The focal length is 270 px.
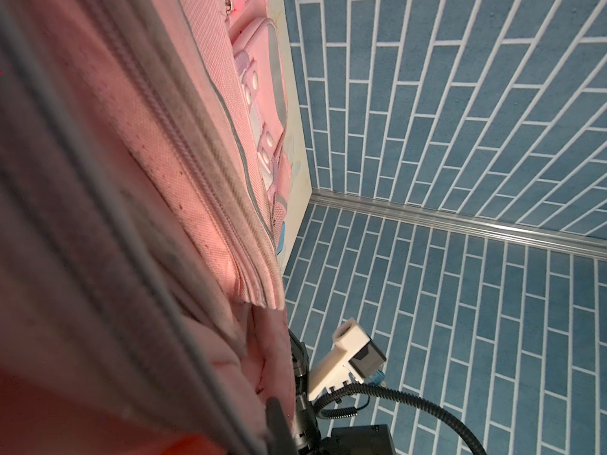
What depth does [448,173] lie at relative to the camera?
0.681 m

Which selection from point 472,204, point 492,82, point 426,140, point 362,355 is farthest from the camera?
point 472,204

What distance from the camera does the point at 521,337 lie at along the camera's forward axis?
0.680 metres

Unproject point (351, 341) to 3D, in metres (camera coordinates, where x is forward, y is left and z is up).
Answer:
(0.266, -0.043, -0.104)

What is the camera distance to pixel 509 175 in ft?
2.105

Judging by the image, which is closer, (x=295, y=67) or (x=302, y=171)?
(x=295, y=67)

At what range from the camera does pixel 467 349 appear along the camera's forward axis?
0.678 metres

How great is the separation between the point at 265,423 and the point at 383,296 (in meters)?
0.719

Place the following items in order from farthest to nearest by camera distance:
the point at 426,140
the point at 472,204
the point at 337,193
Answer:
1. the point at 337,193
2. the point at 472,204
3. the point at 426,140

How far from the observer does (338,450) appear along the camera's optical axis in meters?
0.255

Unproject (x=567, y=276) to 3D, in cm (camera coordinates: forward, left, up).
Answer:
(73.0, -59.4, -11.0)

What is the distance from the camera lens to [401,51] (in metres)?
0.490

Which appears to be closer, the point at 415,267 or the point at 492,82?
the point at 492,82

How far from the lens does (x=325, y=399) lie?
271mm

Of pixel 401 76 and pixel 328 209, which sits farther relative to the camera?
pixel 328 209

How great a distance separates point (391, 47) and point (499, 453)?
0.746m

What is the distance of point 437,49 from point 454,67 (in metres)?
0.042

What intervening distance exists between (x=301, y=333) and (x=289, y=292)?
0.359 ft

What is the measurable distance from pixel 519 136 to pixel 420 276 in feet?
1.126

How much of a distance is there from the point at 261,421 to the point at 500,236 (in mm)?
861

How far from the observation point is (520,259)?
75.8cm

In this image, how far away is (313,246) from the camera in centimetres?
83.2

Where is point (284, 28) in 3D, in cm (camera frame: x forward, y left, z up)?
(45.3, 3.6, 28.9)
